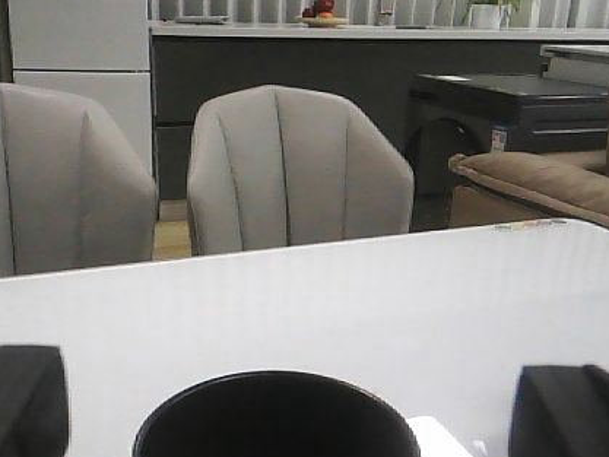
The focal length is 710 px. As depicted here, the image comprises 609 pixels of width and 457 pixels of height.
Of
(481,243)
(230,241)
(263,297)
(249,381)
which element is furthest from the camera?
(230,241)

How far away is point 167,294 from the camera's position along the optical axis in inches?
32.80

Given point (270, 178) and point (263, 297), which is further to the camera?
point (270, 178)

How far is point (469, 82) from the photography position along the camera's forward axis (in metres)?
2.308

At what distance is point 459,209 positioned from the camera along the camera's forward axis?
1995mm

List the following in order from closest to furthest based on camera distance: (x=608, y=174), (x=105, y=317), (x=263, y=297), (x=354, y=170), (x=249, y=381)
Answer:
(x=249, y=381) → (x=105, y=317) → (x=263, y=297) → (x=354, y=170) → (x=608, y=174)

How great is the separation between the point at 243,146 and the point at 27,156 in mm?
399

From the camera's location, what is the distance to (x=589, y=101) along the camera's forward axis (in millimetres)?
2127

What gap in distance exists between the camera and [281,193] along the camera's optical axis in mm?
1467

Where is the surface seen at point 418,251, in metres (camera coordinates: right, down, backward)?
(0.161, 0.033, -1.012)

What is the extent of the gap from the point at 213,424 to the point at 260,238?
3.143 ft

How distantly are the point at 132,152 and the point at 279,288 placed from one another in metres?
0.567

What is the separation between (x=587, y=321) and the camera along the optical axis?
2.667ft

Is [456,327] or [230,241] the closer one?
[456,327]

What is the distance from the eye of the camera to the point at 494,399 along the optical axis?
644 mm

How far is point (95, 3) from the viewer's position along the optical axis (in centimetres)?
291.5

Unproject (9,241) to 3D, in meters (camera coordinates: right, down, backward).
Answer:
(-0.536, 0.024, -1.298)

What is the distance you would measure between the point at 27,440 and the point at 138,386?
57.8 centimetres

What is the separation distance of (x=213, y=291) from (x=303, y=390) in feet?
1.212

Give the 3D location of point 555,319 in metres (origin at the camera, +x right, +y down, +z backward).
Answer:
(0.284, 0.103, -0.818)

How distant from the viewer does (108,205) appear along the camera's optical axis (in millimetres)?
1286

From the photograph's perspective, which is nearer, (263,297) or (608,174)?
(263,297)

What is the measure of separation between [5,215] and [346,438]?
39.03 inches
